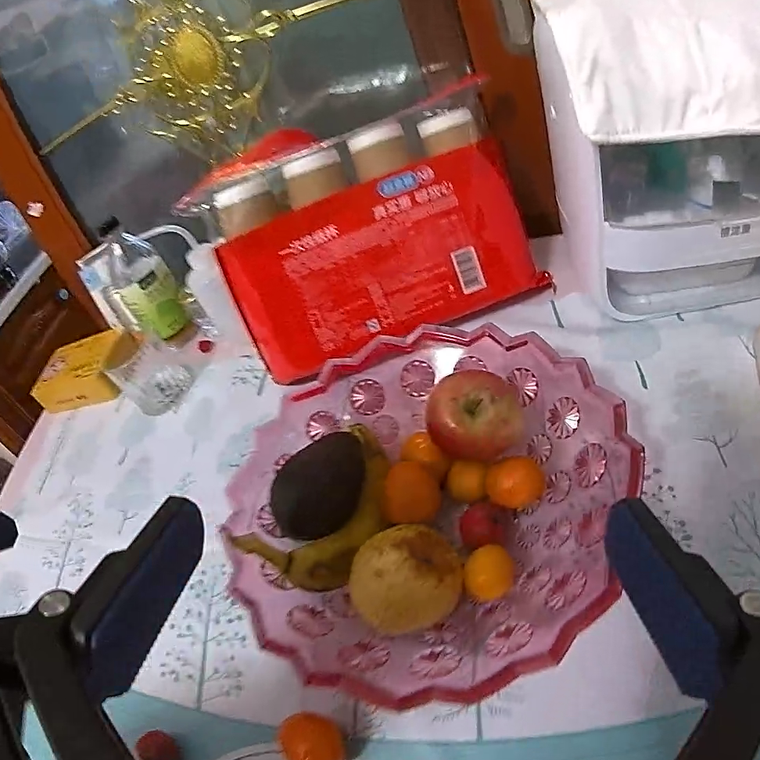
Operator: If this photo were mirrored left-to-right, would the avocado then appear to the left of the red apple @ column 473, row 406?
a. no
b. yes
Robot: a.
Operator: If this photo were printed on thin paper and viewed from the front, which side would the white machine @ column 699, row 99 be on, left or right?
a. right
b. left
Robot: a.
